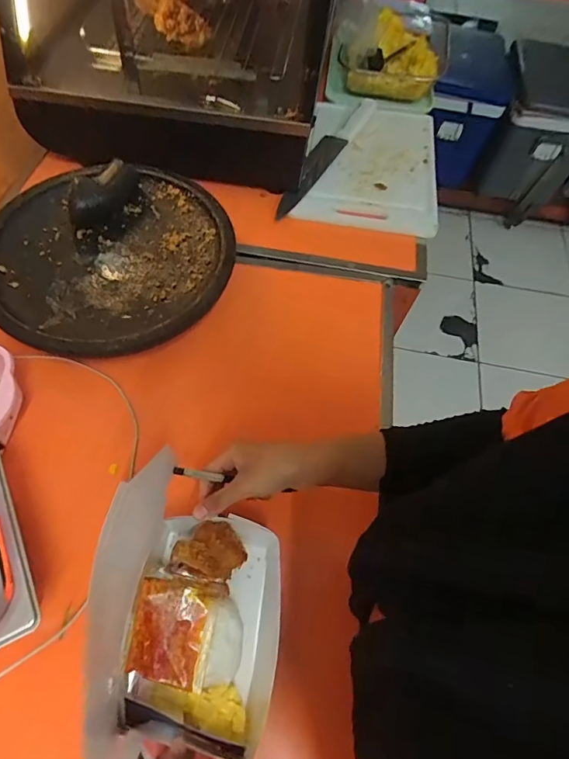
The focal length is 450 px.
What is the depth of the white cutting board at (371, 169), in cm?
80.1
